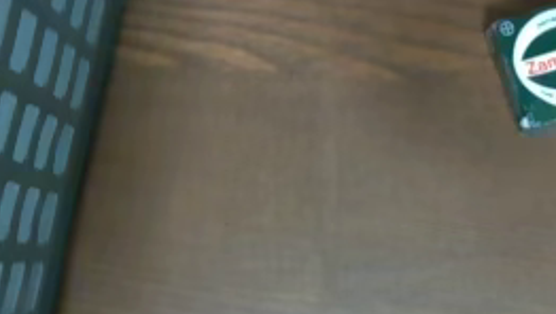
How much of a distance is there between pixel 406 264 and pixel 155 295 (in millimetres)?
145

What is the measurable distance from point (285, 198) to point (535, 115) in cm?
14.8

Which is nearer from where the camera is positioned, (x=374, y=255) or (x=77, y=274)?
(x=374, y=255)

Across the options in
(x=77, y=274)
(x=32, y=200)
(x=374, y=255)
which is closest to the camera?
(x=32, y=200)

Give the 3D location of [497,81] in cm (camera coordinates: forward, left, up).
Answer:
(39.0, -12.7, 4.4)

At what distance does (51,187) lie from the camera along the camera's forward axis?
0.381 m

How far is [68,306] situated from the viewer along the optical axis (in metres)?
0.414

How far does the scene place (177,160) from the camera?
418mm

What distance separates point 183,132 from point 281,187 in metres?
0.068

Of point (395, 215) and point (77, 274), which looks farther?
point (77, 274)

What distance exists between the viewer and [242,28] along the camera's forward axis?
42.5cm

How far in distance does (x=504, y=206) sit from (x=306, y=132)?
121mm

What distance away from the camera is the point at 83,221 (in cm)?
42.2

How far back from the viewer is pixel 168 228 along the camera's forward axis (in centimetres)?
41.1

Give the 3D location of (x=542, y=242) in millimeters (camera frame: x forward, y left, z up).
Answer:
(369, -148, -48)

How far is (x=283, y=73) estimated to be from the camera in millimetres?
415

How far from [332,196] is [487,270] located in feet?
0.319

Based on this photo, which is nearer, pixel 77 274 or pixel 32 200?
pixel 32 200

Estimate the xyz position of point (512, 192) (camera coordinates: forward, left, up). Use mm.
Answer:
(377, -133, -20)

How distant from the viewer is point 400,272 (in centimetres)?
38.1

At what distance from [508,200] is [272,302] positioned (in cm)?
14.6

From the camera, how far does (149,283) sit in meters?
0.407

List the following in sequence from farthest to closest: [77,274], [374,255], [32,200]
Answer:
[77,274]
[374,255]
[32,200]
